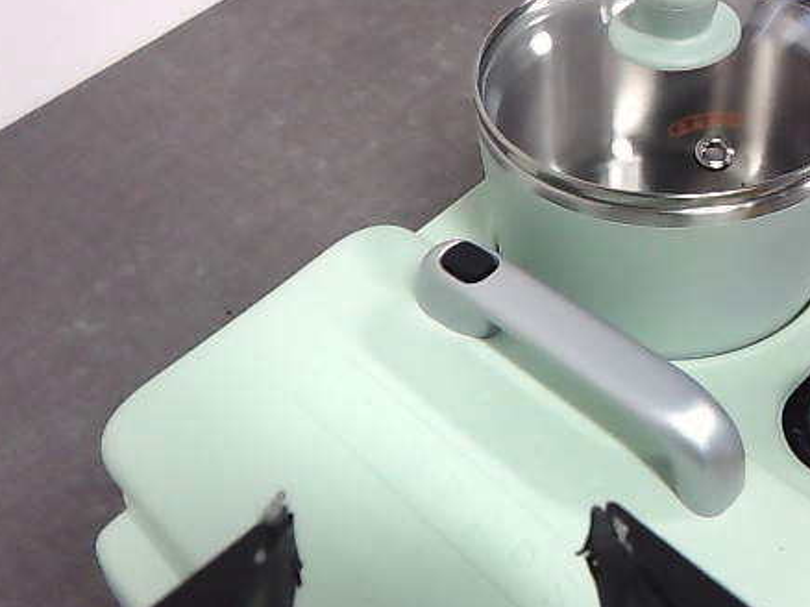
in-hand camera vertical offset from the gripper axis to the lid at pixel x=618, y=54: 5.7 cm up
the lid side relative to gripper (left/right): Right
camera-to-lid distance: 34.0 cm
